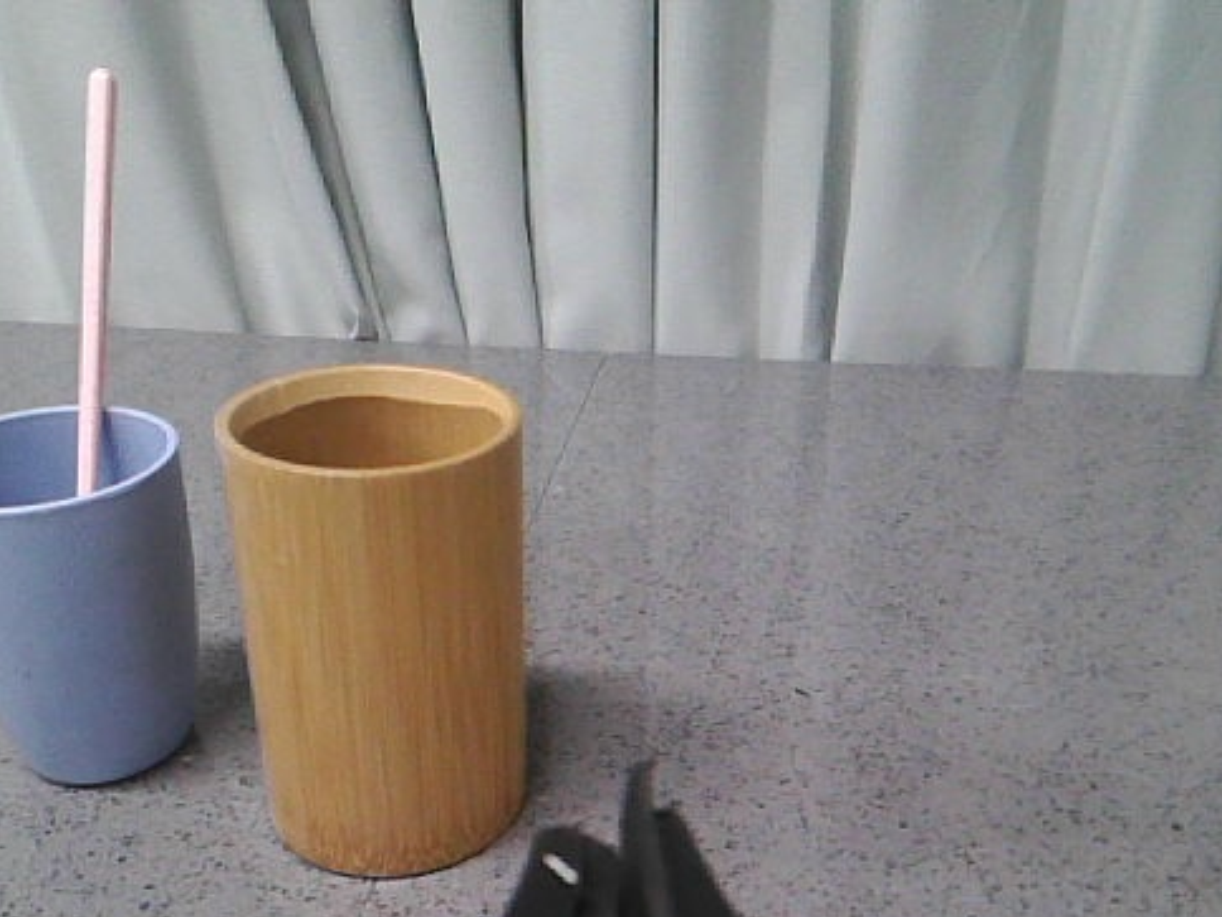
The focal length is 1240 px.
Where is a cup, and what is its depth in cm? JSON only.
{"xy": [372, 473], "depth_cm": 30.9}
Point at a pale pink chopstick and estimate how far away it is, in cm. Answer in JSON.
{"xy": [102, 87], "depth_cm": 34.4}
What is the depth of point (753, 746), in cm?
42.2
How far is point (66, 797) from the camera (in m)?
0.401
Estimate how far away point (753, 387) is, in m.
0.720
